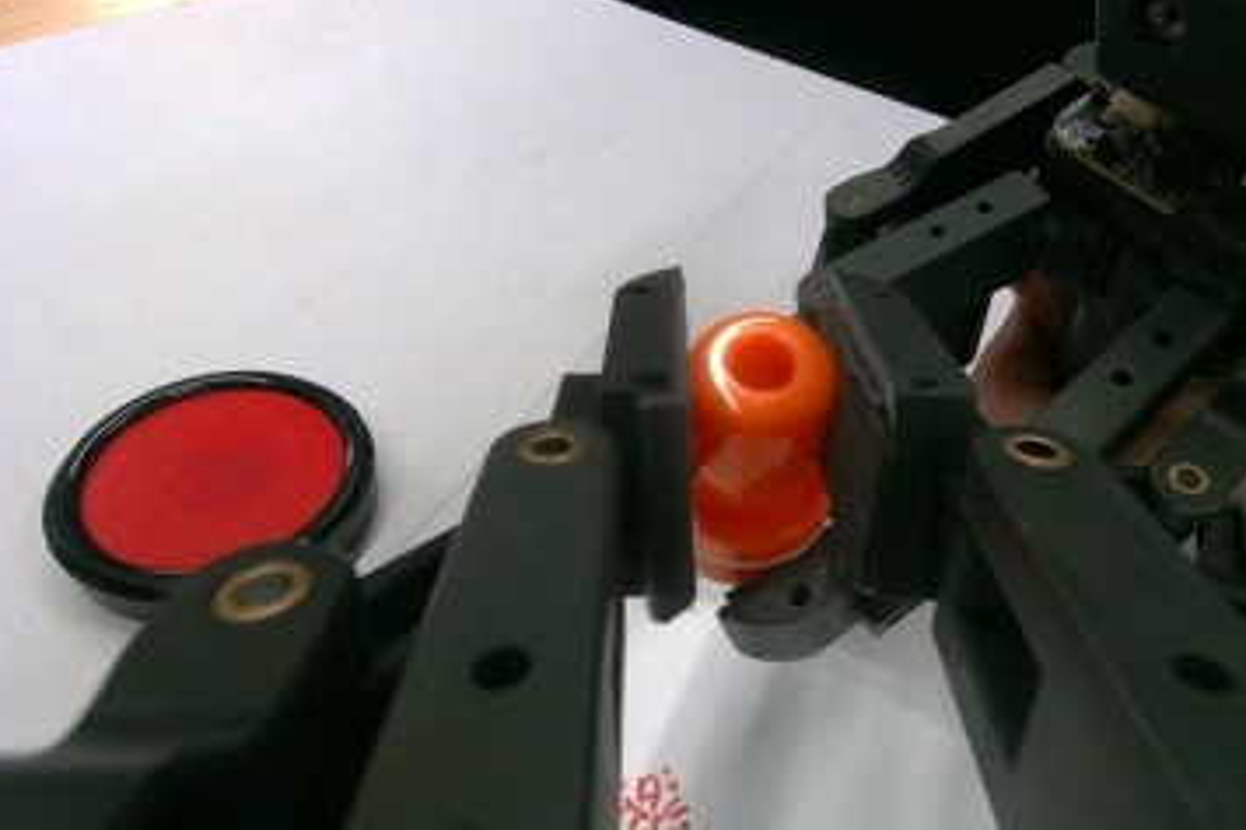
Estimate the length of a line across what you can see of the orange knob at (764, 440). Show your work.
True size ≈ 3.4 cm
Opposite edges: (761, 313), (767, 565)
Size in the image = √((767 − 761)² + (565 − 313)²) = 252 px
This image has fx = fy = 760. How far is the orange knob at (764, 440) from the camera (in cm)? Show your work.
Depth = focal length × true size / size in the image = 760 × 3.4 / 252 = 10.3 cm
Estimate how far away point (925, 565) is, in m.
0.09
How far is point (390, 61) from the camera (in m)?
0.37
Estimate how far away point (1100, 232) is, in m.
0.13
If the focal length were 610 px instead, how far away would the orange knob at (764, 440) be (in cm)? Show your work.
Depth = focal length × true size / size in the image = 610 × 3.4 / 252 = 8.2 cm
